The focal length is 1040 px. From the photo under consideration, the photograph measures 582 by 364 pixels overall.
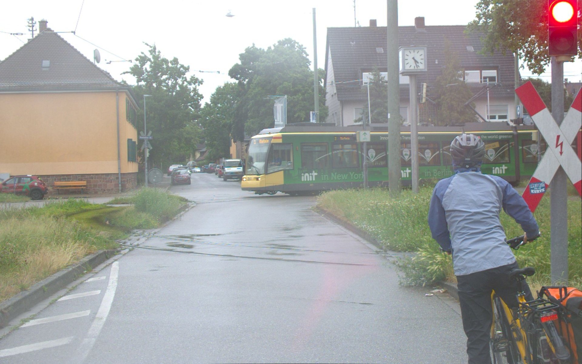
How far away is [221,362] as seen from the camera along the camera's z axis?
8.01 metres

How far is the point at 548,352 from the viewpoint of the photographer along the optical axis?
5.73 m

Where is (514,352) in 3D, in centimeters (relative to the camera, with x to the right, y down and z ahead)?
(133, 102, 610)

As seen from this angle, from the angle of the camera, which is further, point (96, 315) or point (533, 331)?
point (96, 315)

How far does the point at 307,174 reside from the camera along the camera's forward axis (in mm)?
49080

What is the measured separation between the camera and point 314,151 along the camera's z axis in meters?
49.0

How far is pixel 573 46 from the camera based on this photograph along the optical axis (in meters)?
38.2

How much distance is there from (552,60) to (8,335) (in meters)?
33.3

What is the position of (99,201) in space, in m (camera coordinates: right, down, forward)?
(-6.94, 0.84, 38.10)

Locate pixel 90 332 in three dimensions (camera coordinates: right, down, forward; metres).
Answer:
(-1.77, 1.36, 9.26)

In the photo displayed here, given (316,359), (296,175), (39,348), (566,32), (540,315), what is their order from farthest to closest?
(296,175) > (566,32) > (39,348) > (316,359) > (540,315)

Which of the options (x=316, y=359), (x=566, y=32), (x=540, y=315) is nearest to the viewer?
(x=540, y=315)

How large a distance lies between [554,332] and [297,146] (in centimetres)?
4377

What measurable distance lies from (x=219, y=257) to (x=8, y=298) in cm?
619

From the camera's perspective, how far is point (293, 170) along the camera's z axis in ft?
160

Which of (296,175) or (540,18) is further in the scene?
(296,175)

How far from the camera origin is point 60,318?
989cm

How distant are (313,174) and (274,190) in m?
2.00

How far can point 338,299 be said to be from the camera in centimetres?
1120

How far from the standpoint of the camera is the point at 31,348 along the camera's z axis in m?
8.59

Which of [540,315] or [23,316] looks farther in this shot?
[23,316]

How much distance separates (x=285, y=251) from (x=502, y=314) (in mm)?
11925

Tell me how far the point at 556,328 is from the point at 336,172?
1753 inches
